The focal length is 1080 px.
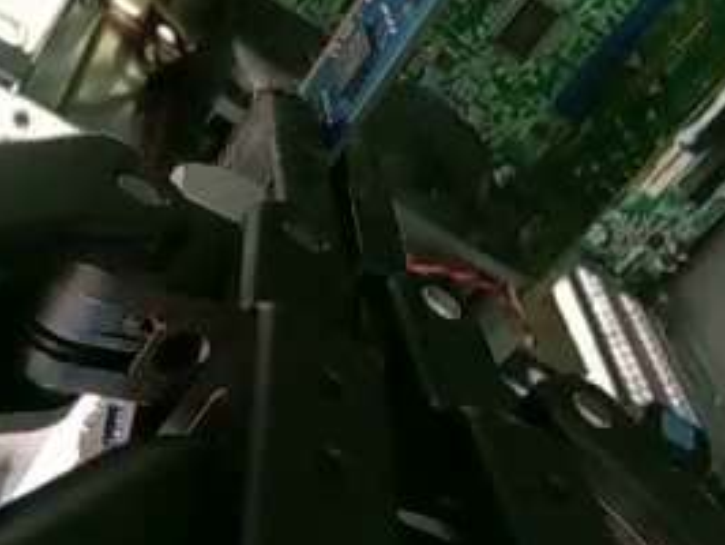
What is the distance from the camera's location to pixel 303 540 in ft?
0.25

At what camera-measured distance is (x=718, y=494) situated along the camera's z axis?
0.34m

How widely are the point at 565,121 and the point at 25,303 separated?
32.0cm

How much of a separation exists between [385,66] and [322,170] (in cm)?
2.1

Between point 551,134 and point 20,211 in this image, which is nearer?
point 20,211

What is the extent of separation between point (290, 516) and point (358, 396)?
0.067ft

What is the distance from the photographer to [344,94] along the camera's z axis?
165mm

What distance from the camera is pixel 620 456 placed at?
12.0cm

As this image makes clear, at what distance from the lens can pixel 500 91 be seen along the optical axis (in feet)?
1.31

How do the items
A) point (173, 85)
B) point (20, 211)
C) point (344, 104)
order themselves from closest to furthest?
point (20, 211) < point (344, 104) < point (173, 85)

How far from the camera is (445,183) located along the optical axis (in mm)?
297

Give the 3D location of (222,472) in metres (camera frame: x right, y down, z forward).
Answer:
(-0.012, 0.016, 0.088)

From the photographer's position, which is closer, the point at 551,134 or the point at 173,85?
the point at 173,85

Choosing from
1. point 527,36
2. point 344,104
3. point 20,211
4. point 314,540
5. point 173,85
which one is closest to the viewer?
point 314,540

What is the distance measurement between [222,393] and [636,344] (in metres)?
0.32

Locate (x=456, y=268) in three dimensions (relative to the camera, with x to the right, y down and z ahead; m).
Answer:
(0.022, -0.001, 0.266)

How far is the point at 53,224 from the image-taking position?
102 millimetres

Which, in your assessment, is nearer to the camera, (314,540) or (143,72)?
(314,540)

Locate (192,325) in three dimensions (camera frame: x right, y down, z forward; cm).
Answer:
(-1.8, 0.5, 11.1)

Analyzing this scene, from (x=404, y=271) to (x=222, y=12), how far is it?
18.8 centimetres

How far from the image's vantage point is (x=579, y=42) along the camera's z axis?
39.1 cm

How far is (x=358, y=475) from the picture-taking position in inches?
3.46

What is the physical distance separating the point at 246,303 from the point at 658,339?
334 mm
